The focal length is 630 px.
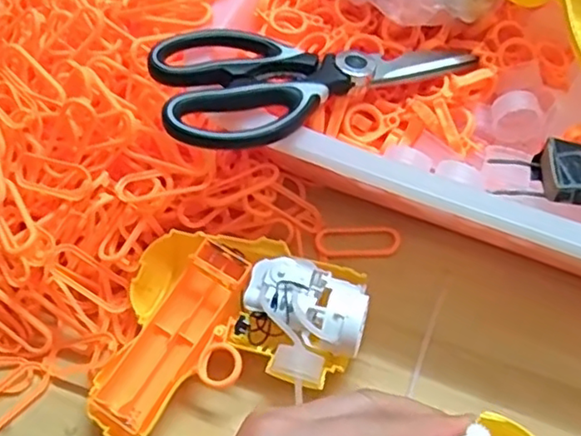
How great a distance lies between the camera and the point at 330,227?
0.41m

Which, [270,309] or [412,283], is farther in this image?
[412,283]

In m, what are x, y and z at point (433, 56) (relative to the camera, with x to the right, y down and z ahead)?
(0.086, -0.098, 0.379)

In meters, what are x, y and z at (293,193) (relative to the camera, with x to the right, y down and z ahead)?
(0.002, -0.016, 0.410)

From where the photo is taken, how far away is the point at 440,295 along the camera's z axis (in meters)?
0.38

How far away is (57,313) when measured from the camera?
374mm

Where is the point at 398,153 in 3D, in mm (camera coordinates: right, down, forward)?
(59, -35, 345)

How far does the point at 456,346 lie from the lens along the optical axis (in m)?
0.36

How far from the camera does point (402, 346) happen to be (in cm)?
36.6

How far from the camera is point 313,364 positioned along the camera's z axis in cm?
33.3

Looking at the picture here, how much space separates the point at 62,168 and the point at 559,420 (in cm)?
31.6

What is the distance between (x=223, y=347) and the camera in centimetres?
34.7

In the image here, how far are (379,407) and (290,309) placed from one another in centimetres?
9.6

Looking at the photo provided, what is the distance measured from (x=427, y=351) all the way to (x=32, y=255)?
0.23 meters

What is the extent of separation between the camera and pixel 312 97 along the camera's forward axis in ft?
1.10

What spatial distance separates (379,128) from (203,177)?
106 mm

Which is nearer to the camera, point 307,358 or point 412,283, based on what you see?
point 307,358

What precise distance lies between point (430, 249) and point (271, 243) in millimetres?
104

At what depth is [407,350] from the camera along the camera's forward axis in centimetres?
36.3

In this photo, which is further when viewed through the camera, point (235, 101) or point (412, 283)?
point (412, 283)

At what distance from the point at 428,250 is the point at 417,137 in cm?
7.8
